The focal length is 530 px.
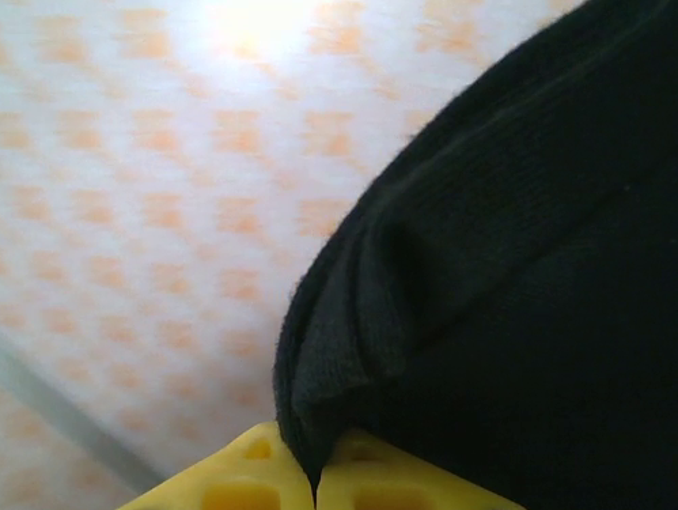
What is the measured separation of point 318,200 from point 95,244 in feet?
0.980

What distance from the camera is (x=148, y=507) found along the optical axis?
0.064 m

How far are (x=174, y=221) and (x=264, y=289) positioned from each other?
0.128 metres

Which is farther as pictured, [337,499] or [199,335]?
[199,335]

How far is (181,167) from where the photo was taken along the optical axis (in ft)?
1.813

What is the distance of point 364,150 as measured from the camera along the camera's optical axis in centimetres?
49.6

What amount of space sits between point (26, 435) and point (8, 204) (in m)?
0.372

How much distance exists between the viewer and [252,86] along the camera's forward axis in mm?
488

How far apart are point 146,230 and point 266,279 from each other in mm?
153

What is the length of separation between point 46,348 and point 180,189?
393 mm

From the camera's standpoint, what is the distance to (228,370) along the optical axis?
0.702m

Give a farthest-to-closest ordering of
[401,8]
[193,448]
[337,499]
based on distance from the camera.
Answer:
1. [193,448]
2. [401,8]
3. [337,499]

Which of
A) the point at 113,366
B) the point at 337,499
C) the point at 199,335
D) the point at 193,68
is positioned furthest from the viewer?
the point at 113,366

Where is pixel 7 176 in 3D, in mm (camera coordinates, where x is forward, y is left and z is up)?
(615, 396, 94)

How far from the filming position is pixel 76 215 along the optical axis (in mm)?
621

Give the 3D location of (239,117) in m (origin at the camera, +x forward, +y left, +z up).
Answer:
(0.508, 0.096, 0.132)

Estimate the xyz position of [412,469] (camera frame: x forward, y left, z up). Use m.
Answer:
(0.075, -0.010, -0.030)

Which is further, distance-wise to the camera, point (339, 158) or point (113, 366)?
point (113, 366)

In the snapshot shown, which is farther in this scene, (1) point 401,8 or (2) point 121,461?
(2) point 121,461

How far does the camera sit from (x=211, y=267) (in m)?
0.616

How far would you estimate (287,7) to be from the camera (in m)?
0.445

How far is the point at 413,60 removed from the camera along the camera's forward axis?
17.51 inches

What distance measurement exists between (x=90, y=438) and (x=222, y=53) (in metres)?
0.657
